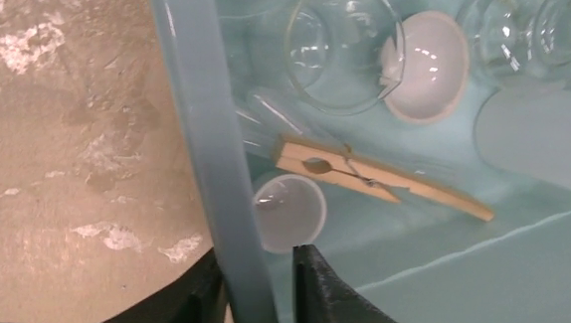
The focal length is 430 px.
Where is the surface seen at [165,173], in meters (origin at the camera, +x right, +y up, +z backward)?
(-0.069, -0.007, -0.246)

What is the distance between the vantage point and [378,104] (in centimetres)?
25.1

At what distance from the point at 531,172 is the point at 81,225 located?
0.862 ft

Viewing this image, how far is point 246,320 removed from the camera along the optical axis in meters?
0.118

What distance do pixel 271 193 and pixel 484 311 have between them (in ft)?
0.431

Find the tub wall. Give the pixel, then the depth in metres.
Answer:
(199,108), 0.097 metres

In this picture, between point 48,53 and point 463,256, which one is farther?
point 463,256

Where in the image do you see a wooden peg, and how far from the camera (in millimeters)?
[379,179], 233 millimeters

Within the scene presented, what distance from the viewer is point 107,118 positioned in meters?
0.229

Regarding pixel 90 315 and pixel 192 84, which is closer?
pixel 192 84

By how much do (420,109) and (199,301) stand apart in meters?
0.195

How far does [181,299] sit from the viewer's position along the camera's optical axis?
3.64 inches

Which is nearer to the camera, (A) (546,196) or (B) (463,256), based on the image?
(B) (463,256)

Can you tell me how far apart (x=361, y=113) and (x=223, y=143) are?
6.36 inches

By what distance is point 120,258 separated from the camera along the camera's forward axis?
0.817 feet

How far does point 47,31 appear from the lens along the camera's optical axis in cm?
21.1

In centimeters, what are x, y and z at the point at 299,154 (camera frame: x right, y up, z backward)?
(0.7, 0.3, -21.8)

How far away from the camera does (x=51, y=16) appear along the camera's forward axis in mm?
210

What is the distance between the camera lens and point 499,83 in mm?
271
